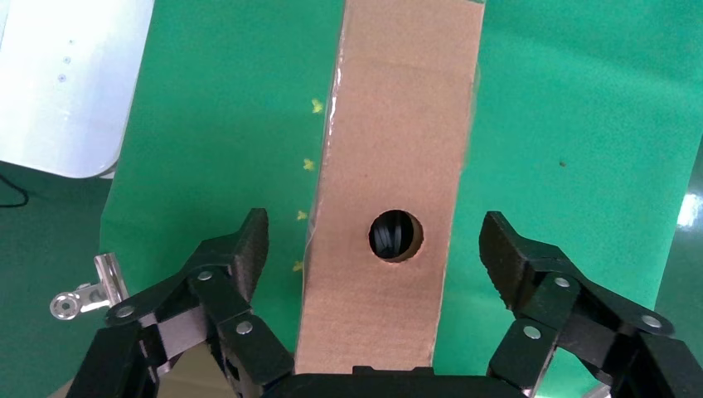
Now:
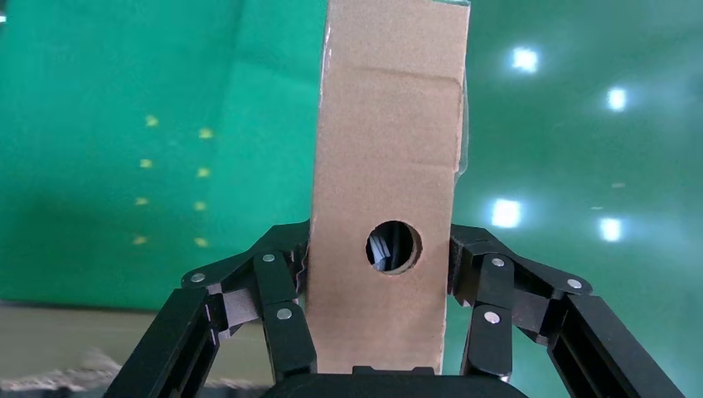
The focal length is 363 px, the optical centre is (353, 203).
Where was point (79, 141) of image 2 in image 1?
[224, 132]
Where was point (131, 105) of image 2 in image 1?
[285, 83]
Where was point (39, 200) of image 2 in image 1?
[182, 206]
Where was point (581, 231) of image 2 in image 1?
out of view
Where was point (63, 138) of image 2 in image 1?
[207, 128]
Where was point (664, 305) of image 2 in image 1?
out of view
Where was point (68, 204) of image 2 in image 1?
[211, 212]
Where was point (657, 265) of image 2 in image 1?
out of view
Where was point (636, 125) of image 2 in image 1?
out of view
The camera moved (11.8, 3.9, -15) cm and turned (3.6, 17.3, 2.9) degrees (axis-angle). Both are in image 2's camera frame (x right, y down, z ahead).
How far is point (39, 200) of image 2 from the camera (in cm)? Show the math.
Match in image 1: (182, 206)
Lens distortion: small
Corrected for the turn = (182, 206) rotated by (-3.6, -17.3, -2.9) degrees = (20, 246)
Disparity in y = 246 - 200 = 46 px
Pixels from centre = 246 - 203 = 43 px
Depth = (focal length * move down - pixels from centre * move ahead) / disparity = (363 * 3.9 - 43 * (-15)) / 46 = (1415.7 - (-645)) / 46 = 2060.7 / 46 = 44.8 cm
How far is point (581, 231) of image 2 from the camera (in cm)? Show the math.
Match in image 1: out of view, so can't triangulate
Depth: about 71.7 cm
